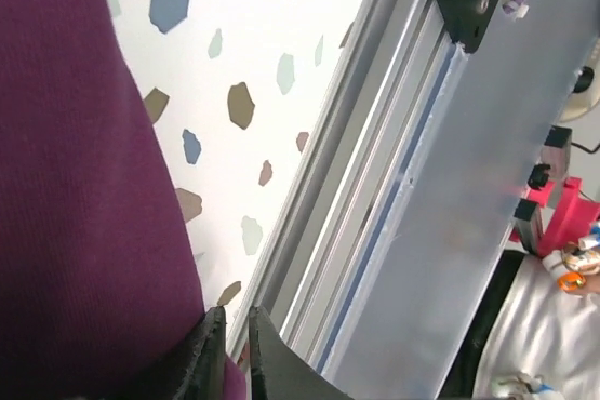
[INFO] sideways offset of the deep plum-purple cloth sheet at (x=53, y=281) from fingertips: left: 44 mm
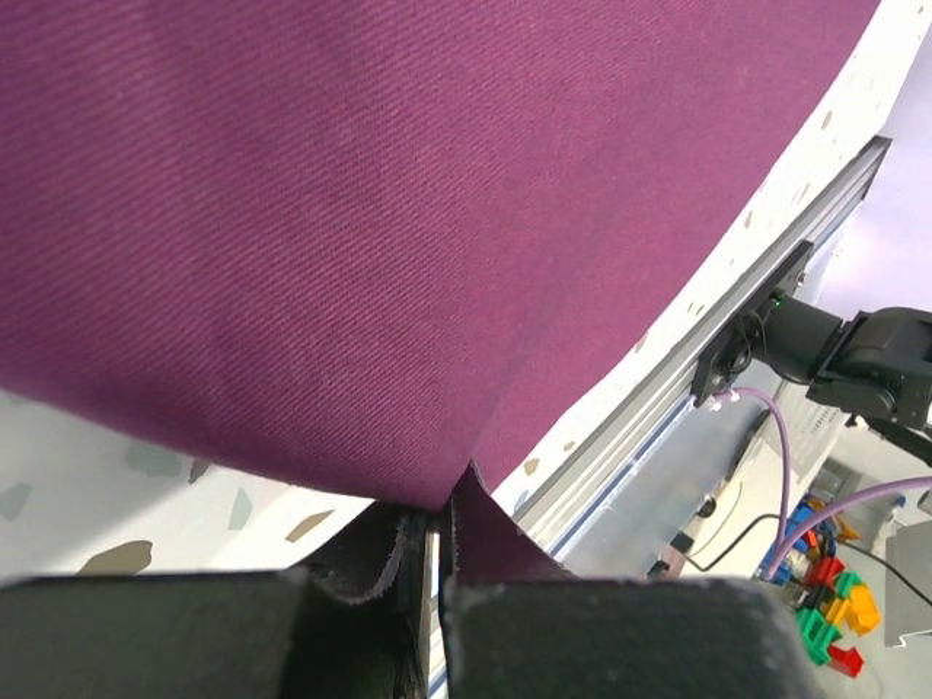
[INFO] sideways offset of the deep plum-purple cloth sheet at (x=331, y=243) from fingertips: left: 12 mm
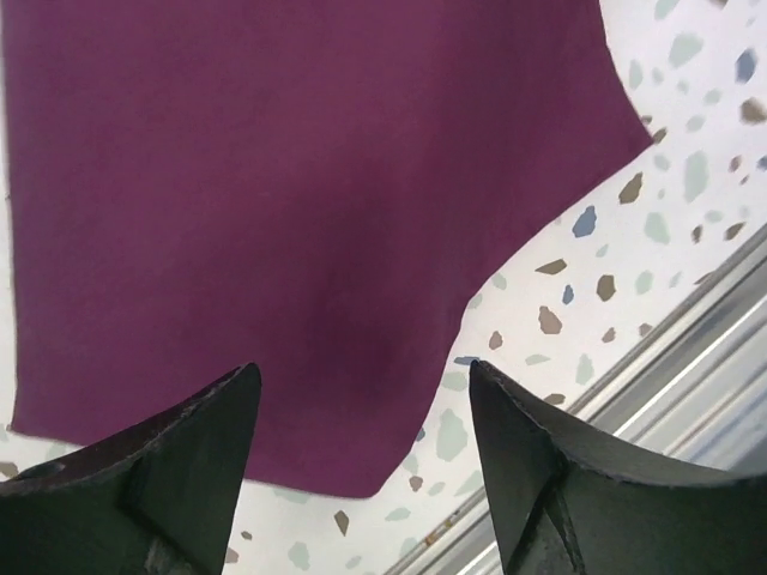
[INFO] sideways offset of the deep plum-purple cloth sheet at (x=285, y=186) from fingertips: left: 34 mm
